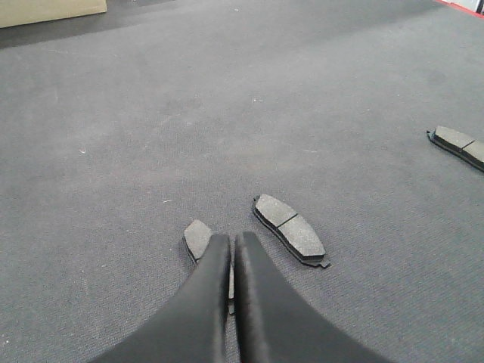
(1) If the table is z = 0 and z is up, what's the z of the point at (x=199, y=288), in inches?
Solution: 10.2 inches.
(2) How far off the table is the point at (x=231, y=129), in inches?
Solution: 0.0 inches.
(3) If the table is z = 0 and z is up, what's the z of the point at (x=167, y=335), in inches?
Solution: 10.7 inches.
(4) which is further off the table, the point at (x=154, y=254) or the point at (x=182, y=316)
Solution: The point at (x=182, y=316).
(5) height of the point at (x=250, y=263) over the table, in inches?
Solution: 9.9 inches.
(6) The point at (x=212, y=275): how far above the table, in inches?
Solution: 10.0 inches.
